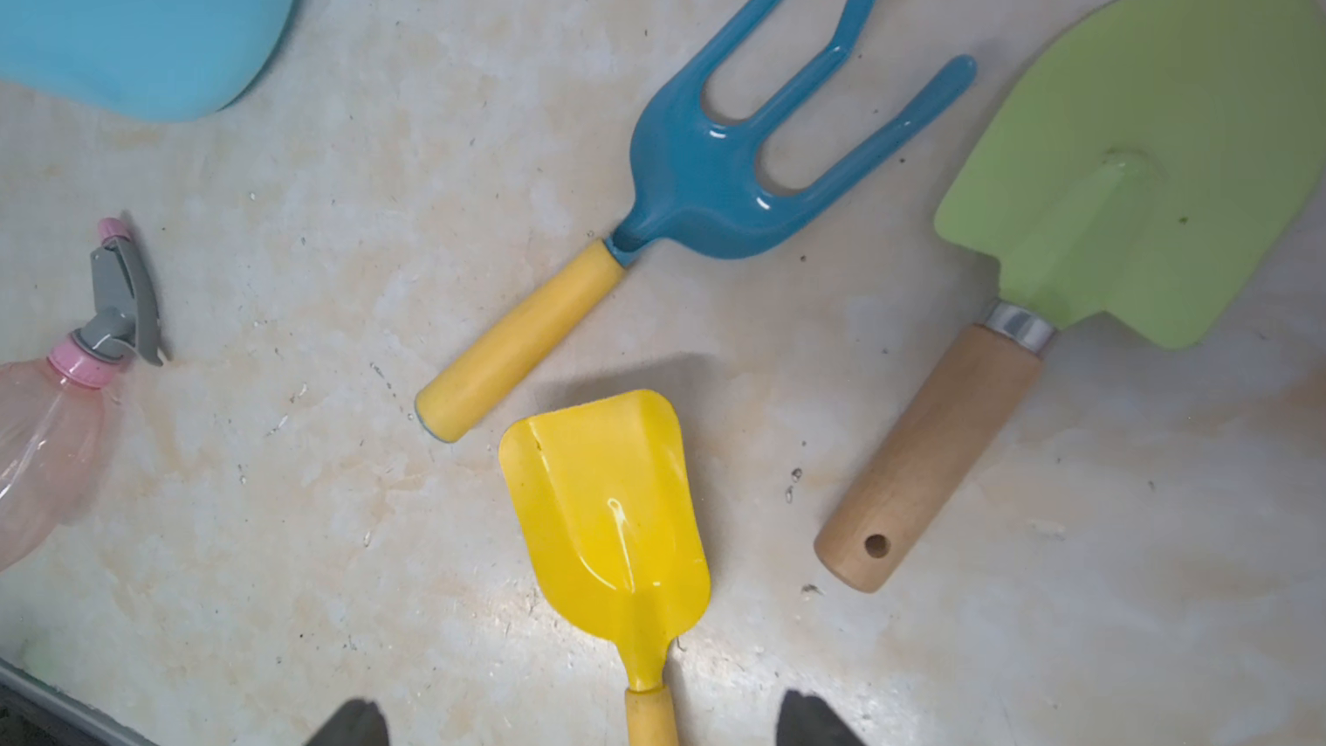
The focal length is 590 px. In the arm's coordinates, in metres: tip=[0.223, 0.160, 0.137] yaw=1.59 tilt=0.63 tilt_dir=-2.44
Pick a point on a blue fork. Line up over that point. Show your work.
Blue fork: at (709, 206)
Where the gripper would land: (735, 527)
Offset right in the picture ≈ -0.007 m
Offset up in the picture ≈ 0.105 m
Picture right, in the arm's axes = (cos(yaw), sin(yaw)) = (cos(1.59), sin(1.59)) = (-0.019, 1.000)
Picture up, in the arm's axes = (-sin(yaw), cos(yaw)) = (-1.000, -0.019)
Move = offset right × picture right + offset up × picture up = -0.007 × (-0.019, 1.000) + 0.105 × (-1.000, -0.019) = (-0.105, -0.009) m
New position = tip + move = (0.223, 0.160) + (-0.105, -0.009) = (0.118, 0.151) m
Distance to move = √((-0.105)² + (-0.009)²) = 0.105 m
Lined up already (within 0.02 m)? 0.105 ≥ 0.02, so no
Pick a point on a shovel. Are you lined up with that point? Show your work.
Shovel: at (1133, 184)
Where the gripper would land: (735, 527)
Offset right in the picture ≈ 0.106 m
Offset up in the picture ≈ 0.098 m
Picture right, in the arm's axes = (cos(yaw), sin(yaw)) = (cos(1.59), sin(1.59)) = (-0.019, 1.000)
Picture up, in the arm's axes = (-sin(yaw), cos(yaw)) = (-1.000, -0.019)
Move = offset right × picture right + offset up × picture up = 0.106 × (-0.019, 1.000) + 0.098 × (-1.000, -0.019) = (-0.100, 0.104) m
New position = tip + move = (0.223, 0.160) + (-0.100, 0.104) = (0.123, 0.264) m
Distance to move = √((-0.100)² + 0.104²) = 0.144 m
Lined up (within 0.02 m)? 0.144 ≥ 0.02, so no
